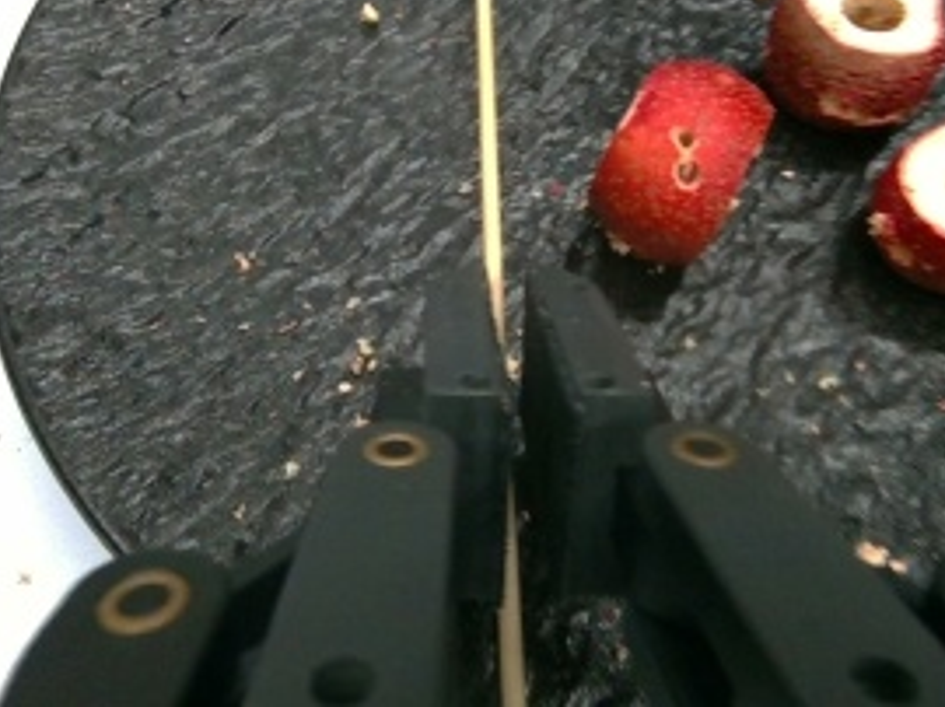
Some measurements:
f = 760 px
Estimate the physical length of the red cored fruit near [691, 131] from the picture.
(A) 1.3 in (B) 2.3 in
(A) 1.3 in
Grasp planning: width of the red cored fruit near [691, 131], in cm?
2.0 cm
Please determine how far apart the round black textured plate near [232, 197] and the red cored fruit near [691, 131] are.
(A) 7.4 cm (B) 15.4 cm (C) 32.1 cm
(A) 7.4 cm
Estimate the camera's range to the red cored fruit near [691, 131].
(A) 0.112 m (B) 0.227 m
(A) 0.112 m
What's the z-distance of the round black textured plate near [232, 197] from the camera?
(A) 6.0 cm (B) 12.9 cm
(B) 12.9 cm
